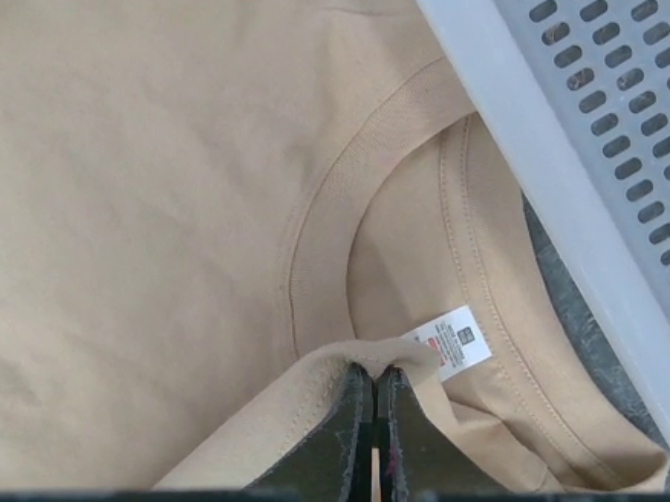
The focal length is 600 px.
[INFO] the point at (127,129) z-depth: 24.9cm
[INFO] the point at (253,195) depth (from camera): 24.5cm
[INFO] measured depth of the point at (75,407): 26.0cm
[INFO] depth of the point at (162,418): 25.5cm
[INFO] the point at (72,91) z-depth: 25.0cm
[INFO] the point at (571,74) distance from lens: 22.4cm
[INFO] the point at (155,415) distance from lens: 25.6cm
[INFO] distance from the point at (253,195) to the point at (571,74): 13.1cm
